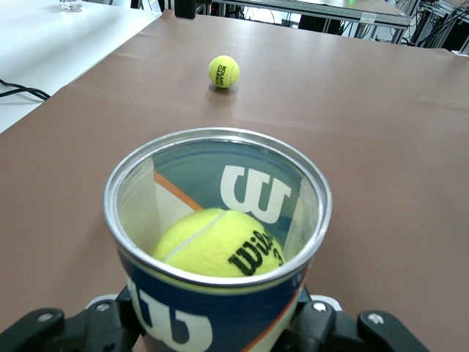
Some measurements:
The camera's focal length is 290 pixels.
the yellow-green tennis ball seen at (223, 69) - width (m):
0.066
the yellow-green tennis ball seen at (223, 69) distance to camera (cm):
60.9
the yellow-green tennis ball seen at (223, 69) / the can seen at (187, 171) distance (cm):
52.2
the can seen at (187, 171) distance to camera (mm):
142
